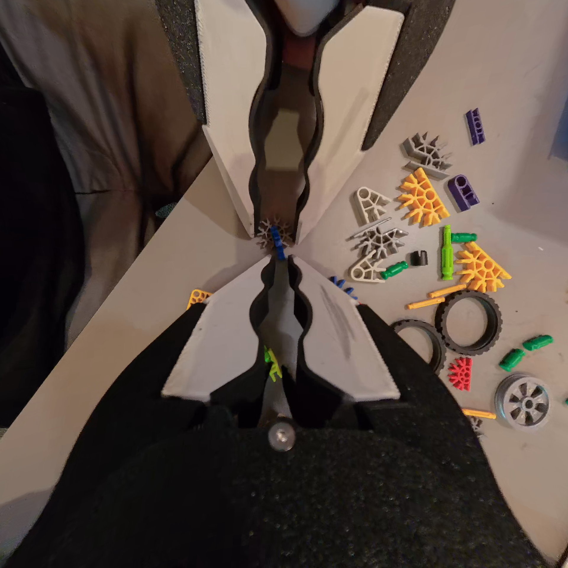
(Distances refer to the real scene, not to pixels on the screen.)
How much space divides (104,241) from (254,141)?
0.22 meters

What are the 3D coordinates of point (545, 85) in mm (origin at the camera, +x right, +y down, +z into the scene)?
(184, -140, 167)

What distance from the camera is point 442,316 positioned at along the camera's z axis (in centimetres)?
15.9

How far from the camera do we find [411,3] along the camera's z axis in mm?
75

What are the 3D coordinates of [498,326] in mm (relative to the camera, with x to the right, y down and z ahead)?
(146, 29, 162)

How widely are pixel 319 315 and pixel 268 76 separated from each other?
93mm

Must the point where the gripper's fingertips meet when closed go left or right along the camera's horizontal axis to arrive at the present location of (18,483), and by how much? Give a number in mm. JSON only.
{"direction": "left", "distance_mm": 163}

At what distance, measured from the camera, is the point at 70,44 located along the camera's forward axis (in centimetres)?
21.9

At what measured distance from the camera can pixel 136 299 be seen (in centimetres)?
15.0

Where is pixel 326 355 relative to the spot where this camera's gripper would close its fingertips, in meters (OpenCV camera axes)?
(0.013, 0.037, -0.078)

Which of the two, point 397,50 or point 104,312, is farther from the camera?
point 104,312

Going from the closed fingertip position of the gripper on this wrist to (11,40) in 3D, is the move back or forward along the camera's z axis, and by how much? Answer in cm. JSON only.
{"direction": "forward", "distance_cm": 5.4}

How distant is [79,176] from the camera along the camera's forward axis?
0.24m

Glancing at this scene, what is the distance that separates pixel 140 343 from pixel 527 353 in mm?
267

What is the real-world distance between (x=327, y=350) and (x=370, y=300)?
97mm

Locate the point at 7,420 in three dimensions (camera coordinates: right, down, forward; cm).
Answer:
(-24.2, 12.0, 20.8)

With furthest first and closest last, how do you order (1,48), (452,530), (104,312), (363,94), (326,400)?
(1,48), (104,312), (363,94), (326,400), (452,530)

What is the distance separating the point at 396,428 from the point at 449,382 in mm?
146

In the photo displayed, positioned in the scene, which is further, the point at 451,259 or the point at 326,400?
the point at 451,259

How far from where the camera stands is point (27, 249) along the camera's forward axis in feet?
0.61

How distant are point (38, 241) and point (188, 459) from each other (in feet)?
0.79

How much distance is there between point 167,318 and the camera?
15.2 cm

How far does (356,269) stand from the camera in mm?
160

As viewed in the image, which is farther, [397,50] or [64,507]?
[397,50]

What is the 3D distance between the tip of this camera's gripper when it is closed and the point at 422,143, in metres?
0.12

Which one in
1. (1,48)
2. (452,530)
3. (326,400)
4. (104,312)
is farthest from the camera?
(1,48)

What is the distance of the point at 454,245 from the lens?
16.6 cm
